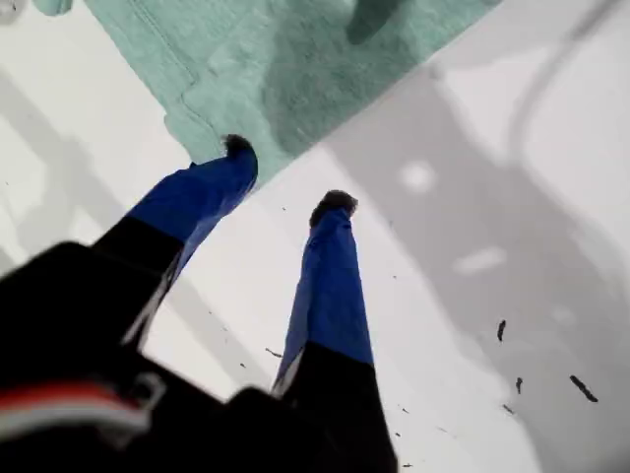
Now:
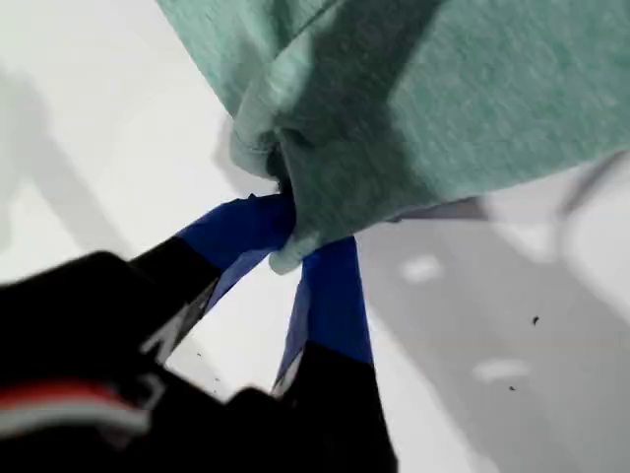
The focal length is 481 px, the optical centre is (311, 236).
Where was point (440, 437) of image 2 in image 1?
[378, 327]
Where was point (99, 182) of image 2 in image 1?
[136, 191]
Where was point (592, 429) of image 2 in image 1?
[454, 283]
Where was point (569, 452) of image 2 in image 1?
[452, 309]
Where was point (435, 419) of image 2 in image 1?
[371, 312]
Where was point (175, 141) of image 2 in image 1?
[177, 147]
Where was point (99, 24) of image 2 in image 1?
[127, 83]
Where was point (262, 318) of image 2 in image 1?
[250, 266]
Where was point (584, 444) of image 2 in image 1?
[456, 298]
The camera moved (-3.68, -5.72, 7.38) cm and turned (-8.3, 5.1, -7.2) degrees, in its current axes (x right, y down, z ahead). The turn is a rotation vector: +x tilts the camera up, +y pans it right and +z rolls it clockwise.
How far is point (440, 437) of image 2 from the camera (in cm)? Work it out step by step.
Match in image 1: (378, 327)
Lens distortion: small
Corrected for the turn = (378, 327) rotated by (8.3, -5.1, 7.2) degrees = (327, 261)
Disparity in y = 261 - 437 = -176 px
Pixels from centre = 261 - 236 = 25 px
Depth = (focal length × move down - pixels from centre × move ahead) / disparity = (481 × (-5.72) - 25 × 7.38) / (-176) = (-2751.32 - 184.5) / (-176) = -2935.82 / (-176) = 16.7 cm
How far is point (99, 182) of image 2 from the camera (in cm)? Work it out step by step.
Match in image 1: (136, 191)
Lens distortion: small
Corrected for the turn = (136, 191) rotated by (8.3, -5.1, 7.2) degrees = (92, 90)
Disparity in y = 90 - 182 = -92 px
Pixels from centre = 90 - 236 = -146 px
Depth = (focal length × move down - pixels from centre × move ahead) / disparity = (481 × (-5.72) - (-146) × 7.38) / (-92) = (-2751.32 - (-1077.48)) / (-92) = -1673.84 / (-92) = 18.2 cm
